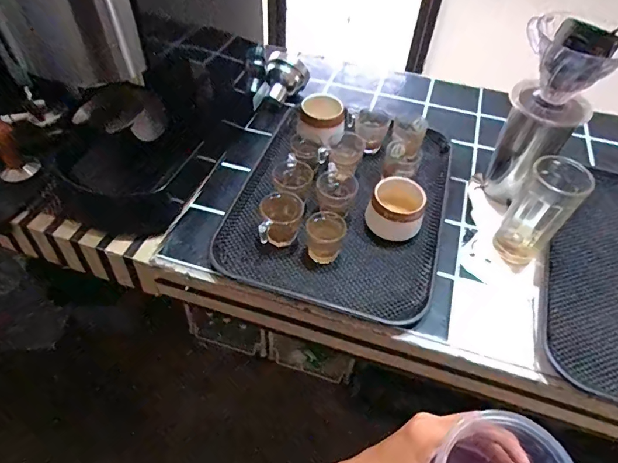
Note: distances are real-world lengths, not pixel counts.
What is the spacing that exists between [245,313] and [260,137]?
318 millimetres

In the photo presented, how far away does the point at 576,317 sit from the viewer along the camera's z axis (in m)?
0.531

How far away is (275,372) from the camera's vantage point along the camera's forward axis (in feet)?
4.668

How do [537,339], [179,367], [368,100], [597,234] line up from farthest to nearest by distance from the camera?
[179,367] > [368,100] > [597,234] > [537,339]

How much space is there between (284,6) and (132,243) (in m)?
1.798

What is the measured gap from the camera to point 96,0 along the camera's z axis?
0.398 meters

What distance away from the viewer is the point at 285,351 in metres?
1.427

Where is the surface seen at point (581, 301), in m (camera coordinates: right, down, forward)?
(0.350, 0.090, 0.544)

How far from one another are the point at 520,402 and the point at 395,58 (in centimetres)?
174.5

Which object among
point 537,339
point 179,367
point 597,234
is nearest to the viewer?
point 537,339

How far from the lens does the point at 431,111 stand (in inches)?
31.48

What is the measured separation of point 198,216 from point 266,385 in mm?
960

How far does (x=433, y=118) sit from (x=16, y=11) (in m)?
0.646

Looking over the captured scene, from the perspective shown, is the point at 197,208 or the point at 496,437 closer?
the point at 496,437

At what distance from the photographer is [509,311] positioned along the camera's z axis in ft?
1.776

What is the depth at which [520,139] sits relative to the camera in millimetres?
586

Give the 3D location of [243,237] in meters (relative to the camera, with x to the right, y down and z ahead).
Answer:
(-0.090, 0.008, 0.585)

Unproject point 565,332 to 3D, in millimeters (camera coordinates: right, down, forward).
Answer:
(316, 125, 521)

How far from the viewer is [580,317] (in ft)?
1.746

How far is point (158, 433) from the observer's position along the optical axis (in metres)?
1.223

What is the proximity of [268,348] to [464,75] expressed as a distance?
145.8 cm

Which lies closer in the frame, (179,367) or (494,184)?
(494,184)

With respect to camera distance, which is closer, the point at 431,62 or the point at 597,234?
the point at 597,234
